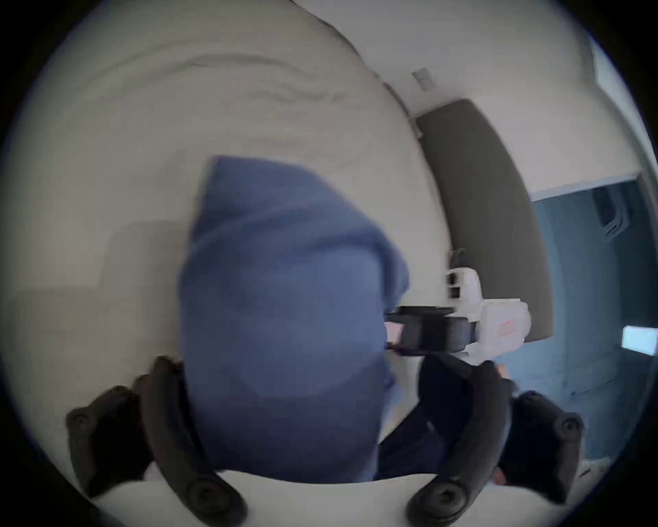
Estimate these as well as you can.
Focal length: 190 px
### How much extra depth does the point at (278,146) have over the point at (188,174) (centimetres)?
5.0 centimeters, approximately.

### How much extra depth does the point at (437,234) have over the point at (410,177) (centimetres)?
14.2 centimeters, approximately.

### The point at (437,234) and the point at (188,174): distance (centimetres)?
Just about 63.6 centimeters.

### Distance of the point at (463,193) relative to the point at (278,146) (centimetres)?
About 104.2 centimeters, straight-line.

